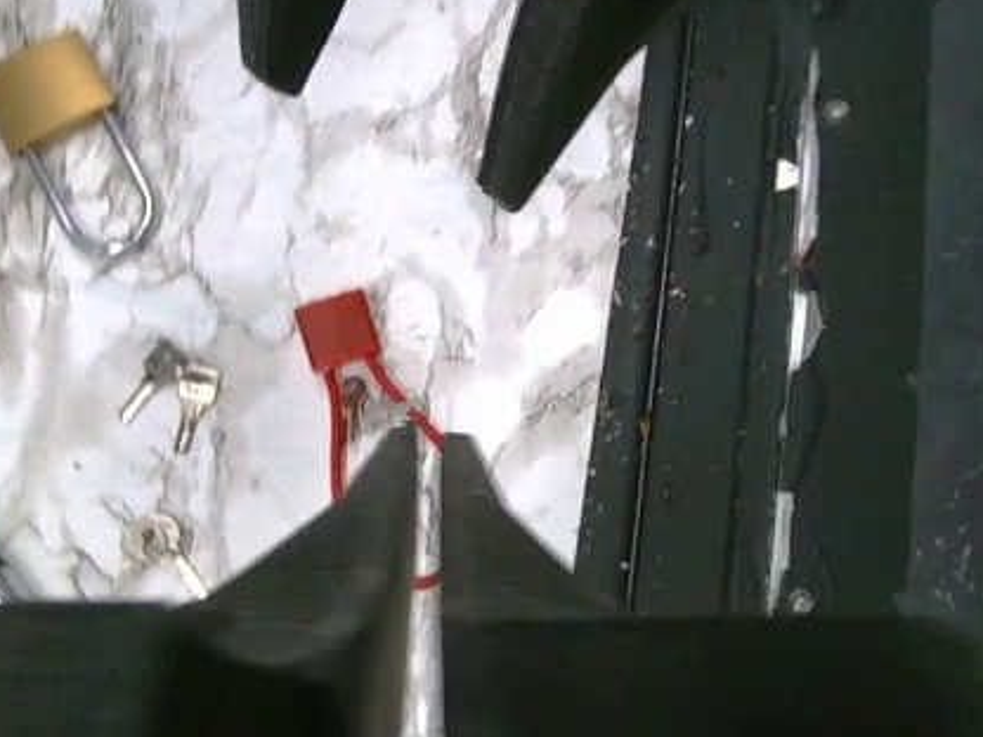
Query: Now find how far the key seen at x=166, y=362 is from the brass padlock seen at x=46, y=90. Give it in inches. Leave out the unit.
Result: 5.7
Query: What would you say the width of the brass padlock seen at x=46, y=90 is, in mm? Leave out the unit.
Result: 47
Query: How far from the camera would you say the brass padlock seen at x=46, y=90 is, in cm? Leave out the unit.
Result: 44.2
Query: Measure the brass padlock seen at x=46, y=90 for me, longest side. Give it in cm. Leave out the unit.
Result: 11.2
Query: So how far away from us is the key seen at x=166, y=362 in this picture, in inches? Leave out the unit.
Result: 17.1
